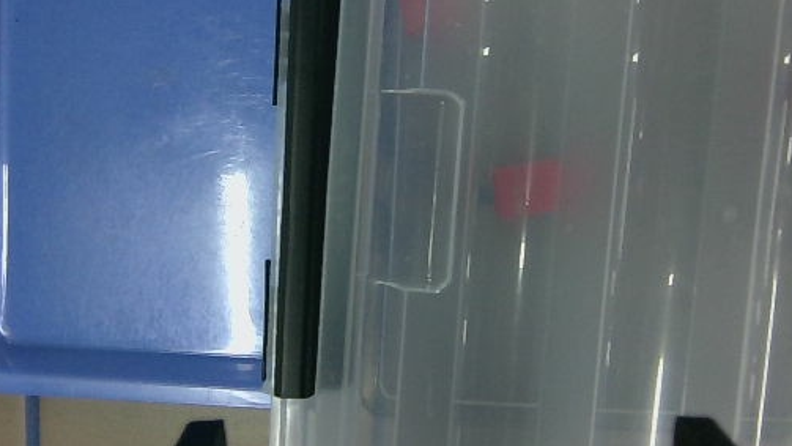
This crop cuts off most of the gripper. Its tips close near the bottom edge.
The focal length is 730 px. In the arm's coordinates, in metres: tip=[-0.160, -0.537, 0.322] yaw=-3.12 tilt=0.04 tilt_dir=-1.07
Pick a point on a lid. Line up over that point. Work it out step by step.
Lid: at (104, 208)
Spot straight below the gripper: (427, 219)
Error right in the picture ≈ -0.213 m
Error up in the picture ≈ 0.009 m
Picture right, in the arm's axes = (cos(yaw), sin(yaw)) = (cos(-3.12), sin(-3.12)) = (-1.000, -0.022)
Picture up, in the arm's axes = (-sin(yaw), cos(yaw)) = (0.022, -1.000)
Move = error right · picture right + error up · picture up = -0.213 · (-1.000, -0.022) + 0.009 · (0.022, -1.000) = (0.213, -0.004) m
New position = tip + move = (-0.160, -0.537) + (0.213, -0.004) = (0.053, -0.541) m
Distance to move = √(0.213² + (-0.004)²) = 0.213 m
Already lined up (within 0.02 m)? 0.213 ≥ 0.02, so no
